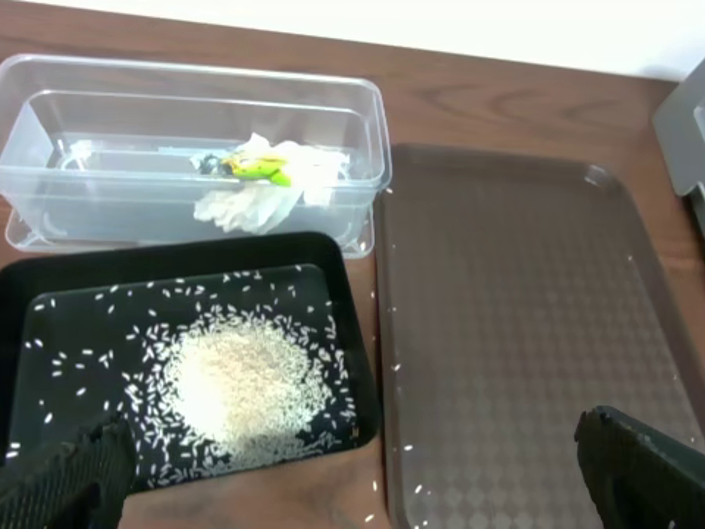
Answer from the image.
How long would a straight line from the point at (247,470) to the point at (199,166) be in mm? Just the number.
Answer:
285
Is the point at (429,110) farther from the camera than the point at (247,470), or is it the other way around?
Answer:
point at (429,110)
Which is nearer to us in this shot, the point at (345,88) or the point at (129,41)?
Answer:
point at (345,88)
How far is the point at (199,166) from me, looking through this camera in mm? Just the number.
Answer:
469
Which is the far one, the point at (627,118) or the point at (389,301)?
Answer:
point at (627,118)
what is distance between the point at (429,110) and the point at (389,301)
Report lengths in mm. Just the number.
Answer:
281
